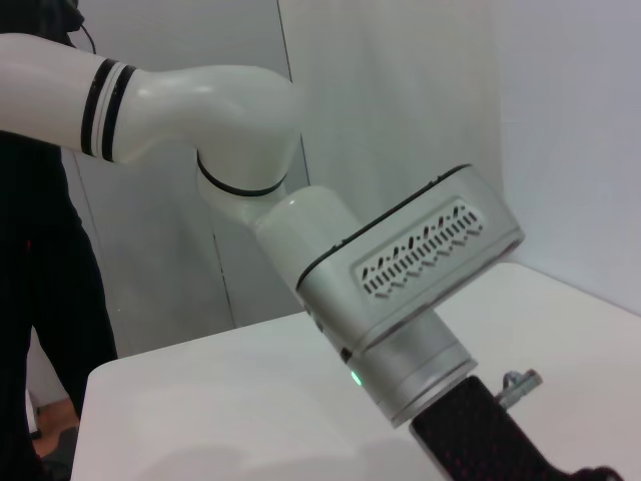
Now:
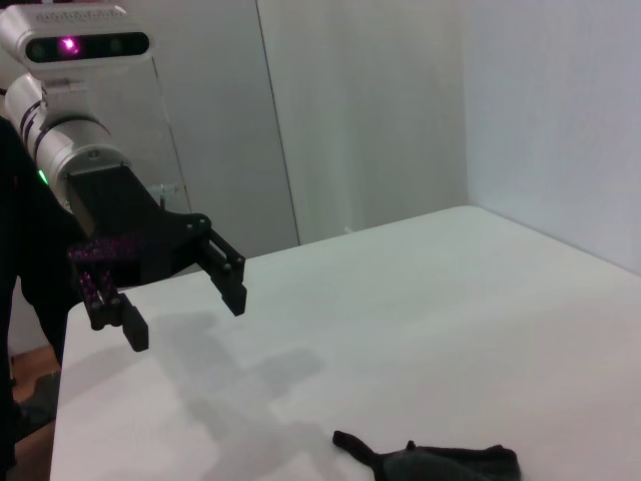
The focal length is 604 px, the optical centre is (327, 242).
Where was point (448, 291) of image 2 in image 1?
[493, 359]
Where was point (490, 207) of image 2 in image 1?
[533, 265]
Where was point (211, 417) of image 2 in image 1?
out of view
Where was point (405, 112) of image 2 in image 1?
[438, 163]
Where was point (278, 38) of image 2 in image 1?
[309, 90]
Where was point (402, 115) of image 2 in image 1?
[434, 166]
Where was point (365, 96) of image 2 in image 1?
[396, 147]
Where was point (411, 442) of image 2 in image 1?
out of view
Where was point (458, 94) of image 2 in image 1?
[494, 146]
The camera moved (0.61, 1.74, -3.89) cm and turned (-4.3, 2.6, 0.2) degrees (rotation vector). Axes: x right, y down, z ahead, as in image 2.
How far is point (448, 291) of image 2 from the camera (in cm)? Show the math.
In image 1: (493, 359)
Lens distortion: small
Without the rotation = (493, 359) rotated by (4.3, -2.6, -0.2) degrees = (462, 311)
Parallax in y = 311 − 291 = 20 px
Pixels from centre = 311 − 242 = 69 px
Depth = (focal length × move down − pixels from centre × move ahead) / parallax = (604 × 1.74 − 69 × (-3.89)) / 20 = (1050.96 − (-268.41)) / 20 = 1319.37 / 20 = 66.0 cm
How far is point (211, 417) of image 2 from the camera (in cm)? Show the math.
In image 1: out of view, so can't triangulate
Estimated depth ≈ 50.8 cm
